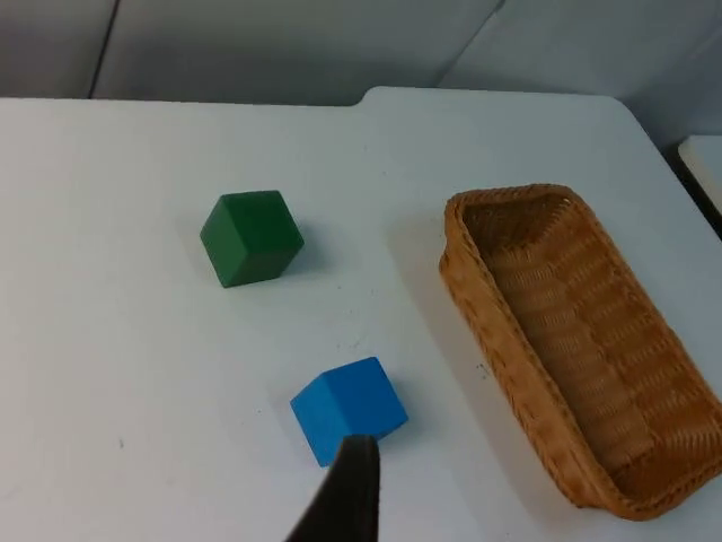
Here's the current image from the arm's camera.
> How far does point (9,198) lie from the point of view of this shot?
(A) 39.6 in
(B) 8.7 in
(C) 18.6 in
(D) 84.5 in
(C) 18.6 in
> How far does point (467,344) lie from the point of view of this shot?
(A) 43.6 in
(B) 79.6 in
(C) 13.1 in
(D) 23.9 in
(D) 23.9 in
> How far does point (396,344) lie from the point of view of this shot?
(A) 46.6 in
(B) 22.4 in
(B) 22.4 in
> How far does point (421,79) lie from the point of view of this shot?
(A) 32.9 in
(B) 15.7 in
(A) 32.9 in
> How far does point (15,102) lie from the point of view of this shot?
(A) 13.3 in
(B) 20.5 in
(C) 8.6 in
(B) 20.5 in
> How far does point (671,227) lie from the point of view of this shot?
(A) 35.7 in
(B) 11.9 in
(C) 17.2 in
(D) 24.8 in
(A) 35.7 in
